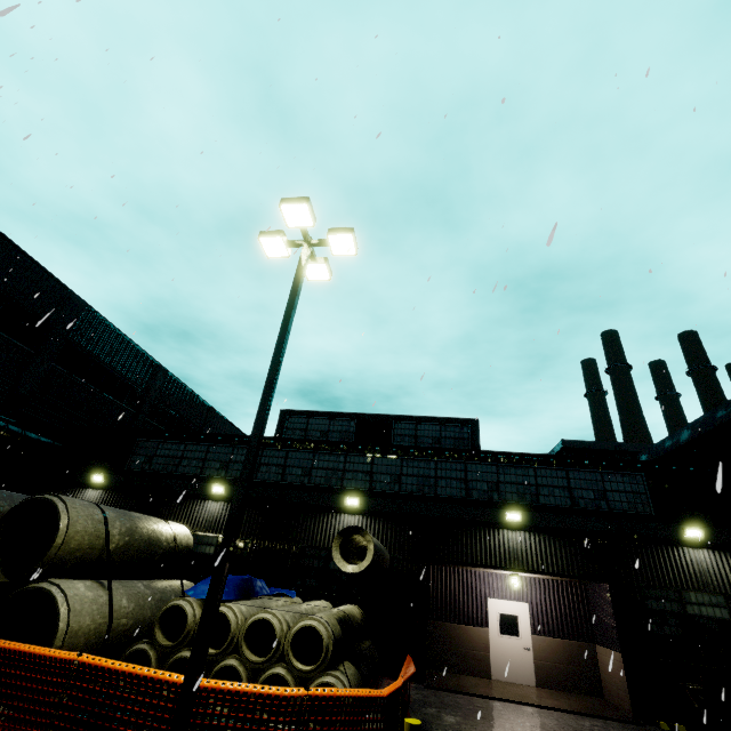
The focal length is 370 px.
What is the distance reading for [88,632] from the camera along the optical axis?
7.95m

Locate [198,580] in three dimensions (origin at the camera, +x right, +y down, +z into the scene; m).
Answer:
(-6.49, 8.35, 14.18)

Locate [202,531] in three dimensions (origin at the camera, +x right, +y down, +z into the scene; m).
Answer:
(-6.72, 6.87, 15.10)

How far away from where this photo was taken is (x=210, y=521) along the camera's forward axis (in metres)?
15.3

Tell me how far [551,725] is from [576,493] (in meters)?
7.17

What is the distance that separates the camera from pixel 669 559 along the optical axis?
492 inches

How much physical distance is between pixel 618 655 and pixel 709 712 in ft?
8.20

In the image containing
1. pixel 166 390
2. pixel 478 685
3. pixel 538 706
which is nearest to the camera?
pixel 538 706

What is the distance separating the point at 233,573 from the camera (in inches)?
562

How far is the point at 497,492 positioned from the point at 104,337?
24.8m

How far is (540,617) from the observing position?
542 inches

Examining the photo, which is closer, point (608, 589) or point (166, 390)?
point (608, 589)

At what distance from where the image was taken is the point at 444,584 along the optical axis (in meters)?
14.7

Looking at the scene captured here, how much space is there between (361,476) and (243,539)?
537 cm

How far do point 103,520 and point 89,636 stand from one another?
2671mm

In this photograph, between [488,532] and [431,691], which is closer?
[431,691]

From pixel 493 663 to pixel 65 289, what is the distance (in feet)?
90.8

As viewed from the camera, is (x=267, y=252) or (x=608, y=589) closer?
(x=267, y=252)

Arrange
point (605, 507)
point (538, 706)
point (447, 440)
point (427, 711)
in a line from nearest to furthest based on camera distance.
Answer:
point (427, 711) < point (538, 706) < point (605, 507) < point (447, 440)

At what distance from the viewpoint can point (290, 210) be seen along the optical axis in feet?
27.3

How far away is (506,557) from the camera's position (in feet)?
43.2

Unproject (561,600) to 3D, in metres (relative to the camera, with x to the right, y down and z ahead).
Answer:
(7.47, 8.95, 13.94)

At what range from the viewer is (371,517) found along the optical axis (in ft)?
47.5
